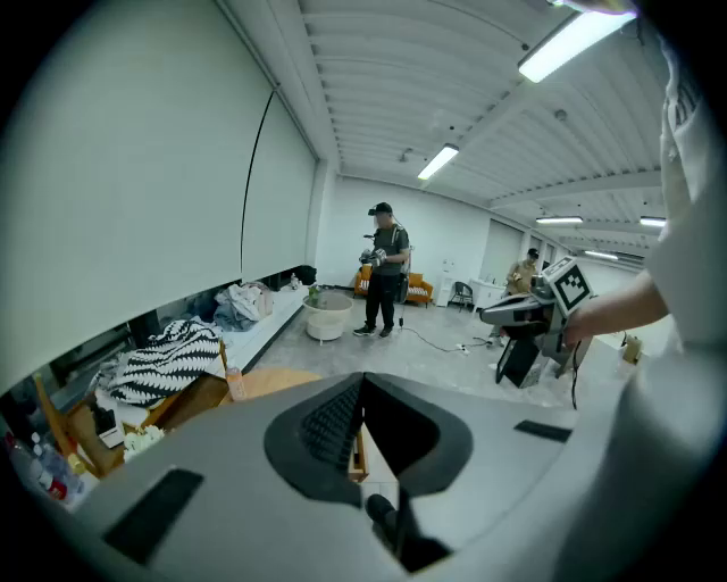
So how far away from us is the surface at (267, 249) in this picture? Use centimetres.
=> 171.9 cm, roughly.
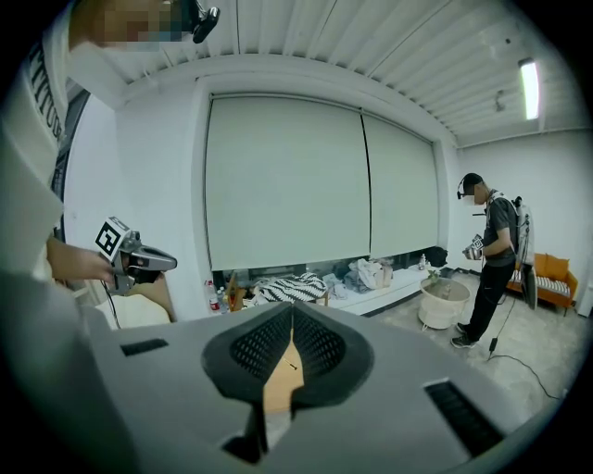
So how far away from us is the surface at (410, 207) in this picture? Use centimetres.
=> 165.2 cm, roughly.
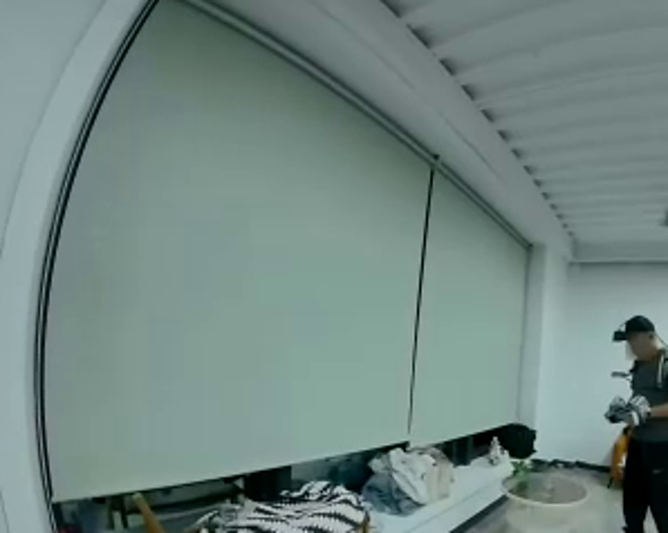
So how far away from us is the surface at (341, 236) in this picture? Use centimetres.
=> 177.7 cm, roughly.
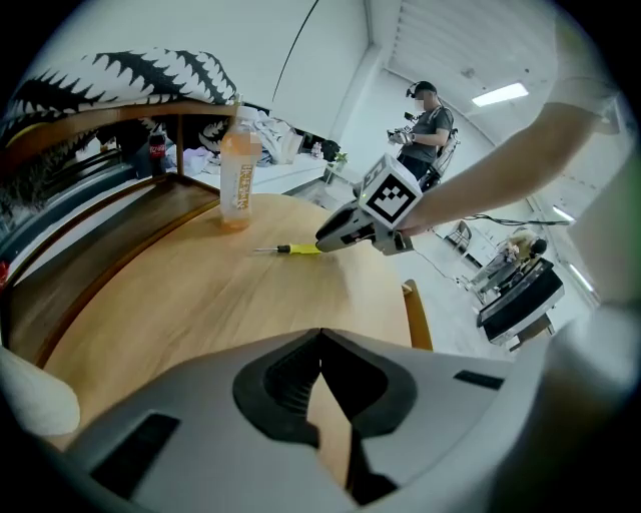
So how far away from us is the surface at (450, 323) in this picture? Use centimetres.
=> 101.8 cm, roughly.
